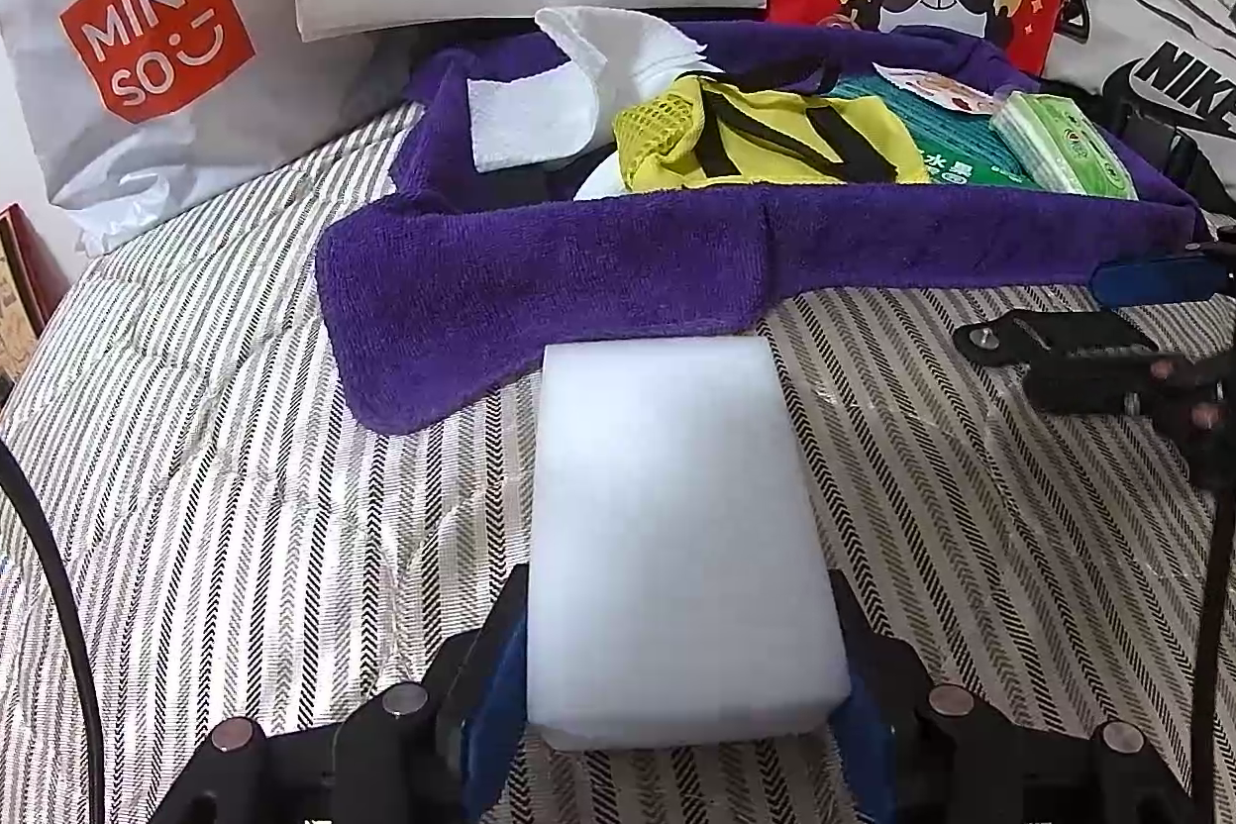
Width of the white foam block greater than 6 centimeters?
no

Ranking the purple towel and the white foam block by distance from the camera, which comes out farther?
Looks like the purple towel.

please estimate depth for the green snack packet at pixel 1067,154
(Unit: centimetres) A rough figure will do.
21 centimeters, roughly.

